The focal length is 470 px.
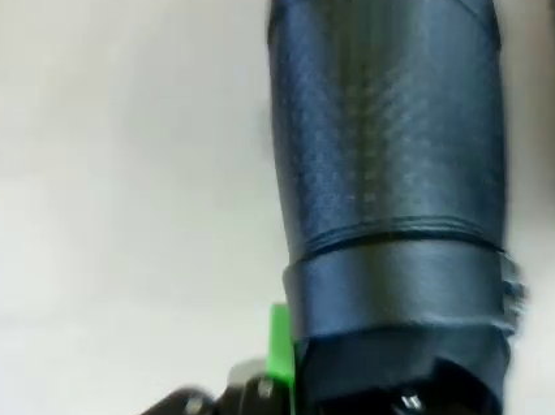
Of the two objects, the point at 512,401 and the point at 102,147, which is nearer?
the point at 102,147

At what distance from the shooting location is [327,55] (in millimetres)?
117

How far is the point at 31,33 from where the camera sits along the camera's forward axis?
23.2 centimetres

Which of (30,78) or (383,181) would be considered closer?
(383,181)

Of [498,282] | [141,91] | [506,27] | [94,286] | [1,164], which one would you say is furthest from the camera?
[94,286]

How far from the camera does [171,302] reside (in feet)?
1.032

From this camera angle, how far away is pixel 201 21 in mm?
225

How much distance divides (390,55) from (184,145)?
0.167 m

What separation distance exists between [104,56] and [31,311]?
0.710 feet

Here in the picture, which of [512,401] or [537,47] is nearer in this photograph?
[537,47]

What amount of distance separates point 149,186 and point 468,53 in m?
0.204

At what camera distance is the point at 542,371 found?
32.4cm

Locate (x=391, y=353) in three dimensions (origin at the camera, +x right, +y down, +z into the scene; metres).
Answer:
(0.025, 0.032, 0.098)

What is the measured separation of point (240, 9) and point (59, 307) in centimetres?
25.3

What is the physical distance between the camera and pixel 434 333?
9.7cm

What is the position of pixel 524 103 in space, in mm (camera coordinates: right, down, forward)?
(134, -56, 228)

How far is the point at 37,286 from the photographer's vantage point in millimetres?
322

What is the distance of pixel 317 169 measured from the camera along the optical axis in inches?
4.54

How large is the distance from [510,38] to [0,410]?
56.2 centimetres

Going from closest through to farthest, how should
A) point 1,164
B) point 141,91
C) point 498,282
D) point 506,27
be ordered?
point 498,282
point 506,27
point 141,91
point 1,164

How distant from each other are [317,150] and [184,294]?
0.719 feet

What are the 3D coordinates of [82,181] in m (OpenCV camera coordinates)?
(-0.120, -0.016, 0.275)

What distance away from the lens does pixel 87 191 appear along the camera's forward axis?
27.9cm
